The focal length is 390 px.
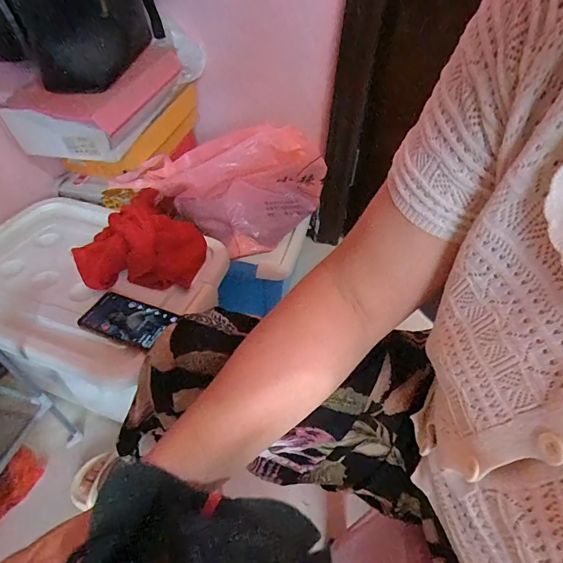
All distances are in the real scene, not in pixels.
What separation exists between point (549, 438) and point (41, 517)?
0.81 metres

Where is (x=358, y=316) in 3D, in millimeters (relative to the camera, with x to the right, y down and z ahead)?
(60, 27, 301)

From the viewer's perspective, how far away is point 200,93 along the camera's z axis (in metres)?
1.03

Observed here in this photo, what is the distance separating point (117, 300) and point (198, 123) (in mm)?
656

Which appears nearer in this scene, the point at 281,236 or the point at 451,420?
the point at 451,420

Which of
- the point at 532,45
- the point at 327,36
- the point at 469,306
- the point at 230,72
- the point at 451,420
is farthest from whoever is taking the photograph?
the point at 327,36

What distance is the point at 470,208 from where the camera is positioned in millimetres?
216

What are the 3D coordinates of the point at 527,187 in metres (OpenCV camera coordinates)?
(0.113, -0.043, 0.179)

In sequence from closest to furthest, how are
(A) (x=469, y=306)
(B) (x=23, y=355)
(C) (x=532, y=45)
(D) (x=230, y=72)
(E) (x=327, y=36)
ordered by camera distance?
(C) (x=532, y=45)
(A) (x=469, y=306)
(B) (x=23, y=355)
(D) (x=230, y=72)
(E) (x=327, y=36)

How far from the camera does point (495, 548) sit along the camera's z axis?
233 mm

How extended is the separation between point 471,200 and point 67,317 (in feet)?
2.01

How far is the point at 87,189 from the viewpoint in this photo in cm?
90.7

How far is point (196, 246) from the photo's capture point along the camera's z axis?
727 mm

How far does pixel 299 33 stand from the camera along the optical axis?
1.12 m

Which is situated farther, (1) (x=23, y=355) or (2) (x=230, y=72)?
(2) (x=230, y=72)

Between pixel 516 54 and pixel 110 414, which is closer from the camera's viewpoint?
pixel 516 54

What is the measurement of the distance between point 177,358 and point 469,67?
28.6cm

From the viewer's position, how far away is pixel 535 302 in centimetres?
19.2

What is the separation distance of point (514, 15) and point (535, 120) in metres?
0.05

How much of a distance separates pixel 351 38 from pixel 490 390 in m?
0.85

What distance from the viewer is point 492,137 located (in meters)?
0.19

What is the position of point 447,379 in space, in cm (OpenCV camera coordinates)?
(10.9, 6.4, 25.6)

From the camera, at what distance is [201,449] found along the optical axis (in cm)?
26.4
